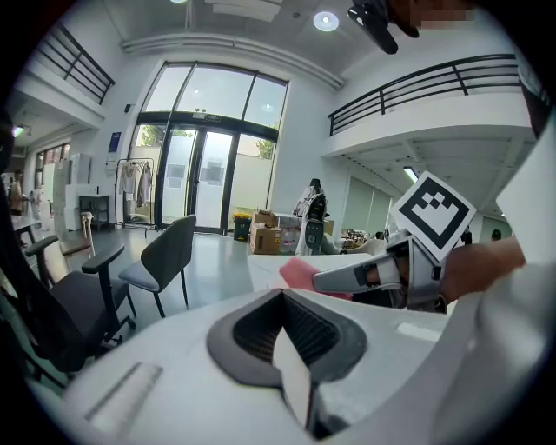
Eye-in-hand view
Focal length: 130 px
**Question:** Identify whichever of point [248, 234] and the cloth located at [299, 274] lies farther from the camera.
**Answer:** Point [248, 234] is farther.

